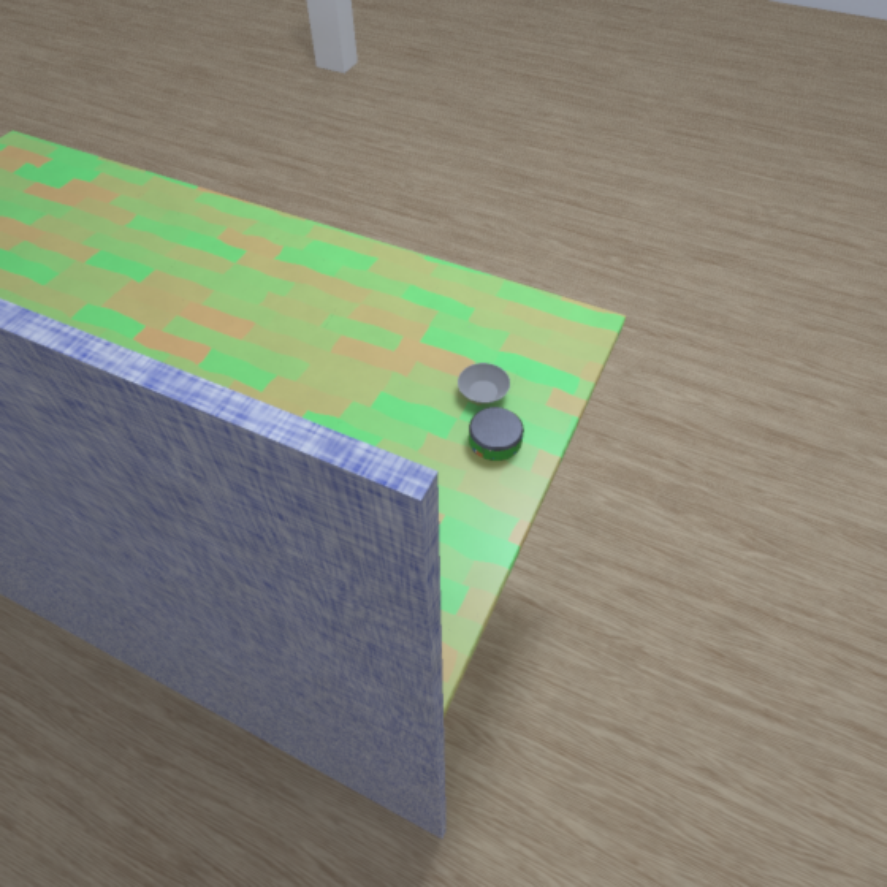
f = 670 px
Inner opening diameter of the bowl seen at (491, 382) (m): 0.084
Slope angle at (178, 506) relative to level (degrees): 90
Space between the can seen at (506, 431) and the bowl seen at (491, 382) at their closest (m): 0.017
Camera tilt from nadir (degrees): 37
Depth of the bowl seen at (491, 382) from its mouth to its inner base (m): 0.022
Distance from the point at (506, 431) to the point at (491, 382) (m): 0.134
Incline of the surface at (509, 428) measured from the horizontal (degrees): 0
